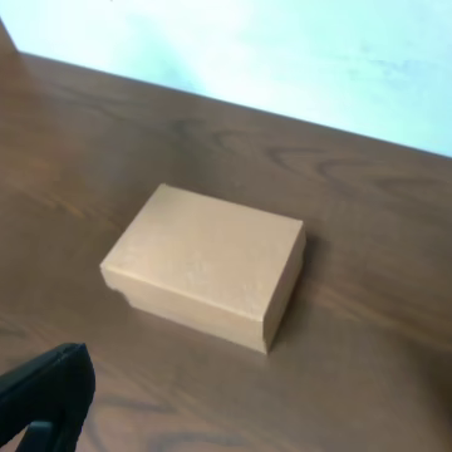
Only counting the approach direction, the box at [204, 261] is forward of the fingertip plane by 32.3 cm.
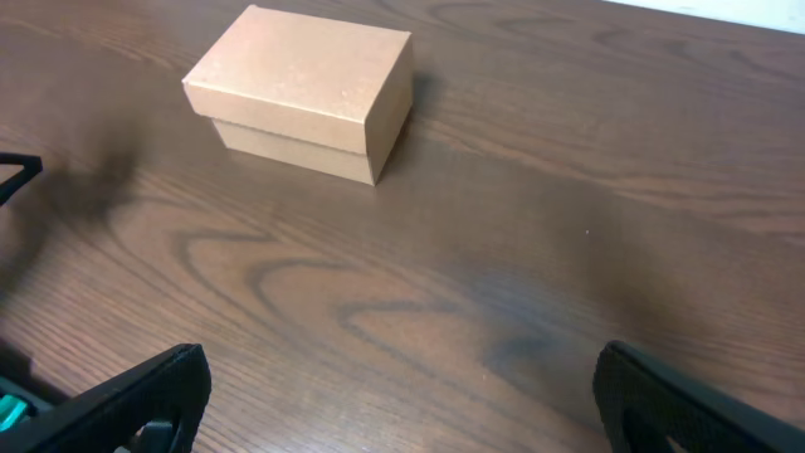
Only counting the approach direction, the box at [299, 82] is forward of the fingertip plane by 33.6 cm.
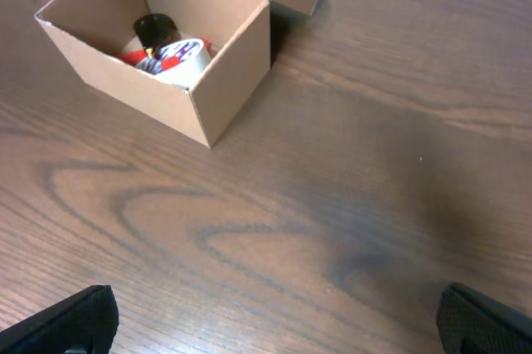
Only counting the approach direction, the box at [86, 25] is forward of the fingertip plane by 34.2 cm.
